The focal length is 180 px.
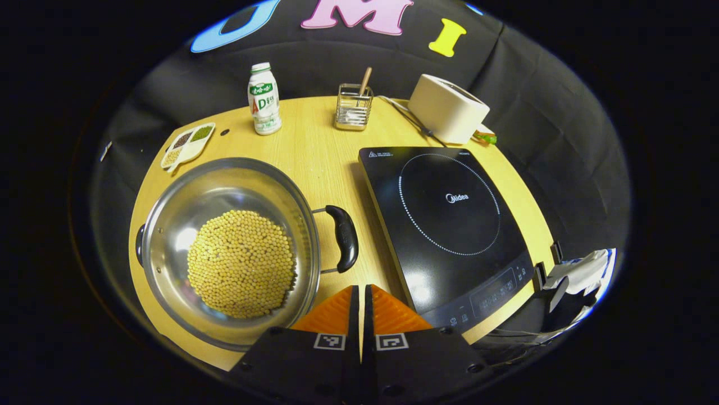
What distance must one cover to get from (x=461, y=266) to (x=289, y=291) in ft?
0.732

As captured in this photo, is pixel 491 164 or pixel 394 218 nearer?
pixel 394 218

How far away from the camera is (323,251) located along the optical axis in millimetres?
235

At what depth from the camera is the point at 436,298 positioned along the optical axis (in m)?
0.170

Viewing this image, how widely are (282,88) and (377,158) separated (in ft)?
1.659

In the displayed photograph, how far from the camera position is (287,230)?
23.4cm

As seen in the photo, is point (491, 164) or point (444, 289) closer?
point (444, 289)

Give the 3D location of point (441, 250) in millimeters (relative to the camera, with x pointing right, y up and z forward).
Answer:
(102, -62, 203)

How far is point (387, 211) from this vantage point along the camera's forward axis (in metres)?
0.224

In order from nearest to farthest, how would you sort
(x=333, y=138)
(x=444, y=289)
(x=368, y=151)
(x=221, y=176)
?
(x=444, y=289), (x=221, y=176), (x=368, y=151), (x=333, y=138)

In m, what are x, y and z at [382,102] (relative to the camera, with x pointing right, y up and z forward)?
(0.075, 0.391, 0.506)

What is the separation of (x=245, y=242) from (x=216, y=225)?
0.069 meters

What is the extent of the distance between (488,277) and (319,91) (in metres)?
0.734

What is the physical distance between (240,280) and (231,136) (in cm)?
37.9

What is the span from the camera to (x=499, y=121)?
59.0cm

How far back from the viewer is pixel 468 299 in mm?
170

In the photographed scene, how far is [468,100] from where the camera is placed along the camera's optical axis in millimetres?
283

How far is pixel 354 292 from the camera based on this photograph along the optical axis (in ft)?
0.388

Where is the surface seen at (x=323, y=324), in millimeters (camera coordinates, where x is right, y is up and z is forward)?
(-19, -73, 76)

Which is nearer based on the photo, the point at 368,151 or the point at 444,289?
the point at 444,289

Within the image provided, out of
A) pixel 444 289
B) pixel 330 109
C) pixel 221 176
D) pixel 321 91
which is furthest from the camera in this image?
pixel 321 91

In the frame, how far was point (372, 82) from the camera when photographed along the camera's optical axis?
1.643 ft

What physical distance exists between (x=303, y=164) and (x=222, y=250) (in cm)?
22.2
